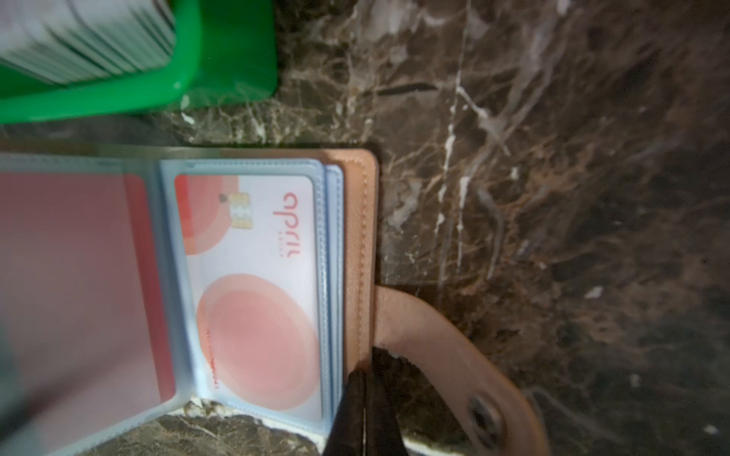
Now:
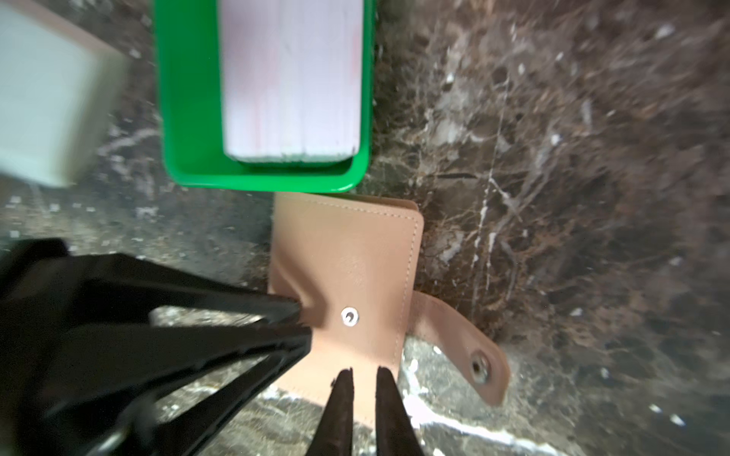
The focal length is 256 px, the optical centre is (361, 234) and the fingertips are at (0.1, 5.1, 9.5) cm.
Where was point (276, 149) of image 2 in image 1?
[35, 22]
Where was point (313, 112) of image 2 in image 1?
out of view
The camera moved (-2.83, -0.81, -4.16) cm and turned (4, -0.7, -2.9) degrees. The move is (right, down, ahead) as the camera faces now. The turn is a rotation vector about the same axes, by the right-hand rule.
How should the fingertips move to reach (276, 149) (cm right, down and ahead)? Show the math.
Same point in image 1: (35, 22)
Lens distortion: small
Corrected for the turn = (35, 22) rotated by (-4, 0.7, 2.9) degrees = (70, 39)
Parallax in x = 70 − 276 = -206 px
Pixels from centre = 70 − 361 = -291 px
Depth = (focal length × move right − pixels from centre × move ahead) ÷ parallax = (256 × (-2.83) − (-291) × (-4.16)) ÷ (-206) = (-724.48 − 1210.56) ÷ (-206) = -1935.04 ÷ (-206) = 9.4 cm
Right of the camera ≈ -3.1 cm
Down from the camera ≈ -2.9 cm
From the fingertips = (right, down, depth) − fingertips = (-3.1, -2.9, 9.4) − (0.1, 5.1, 9.5) = (-3.2, -8.0, -0.1) cm
Between the fingers? no
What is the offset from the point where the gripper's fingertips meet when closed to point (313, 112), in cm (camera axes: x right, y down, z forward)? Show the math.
Same point in image 1: out of view, so can't triangulate
Depth by eye ≈ 8.7 cm
Right of the camera ≈ -1.6 cm
Down from the camera ≈ -3.8 cm
From the fingertips = (right, down, depth) − fingertips = (-1.6, -3.8, 8.7) − (0.1, 5.1, 9.5) = (-1.7, -8.9, -0.8) cm
Between the fingers? no
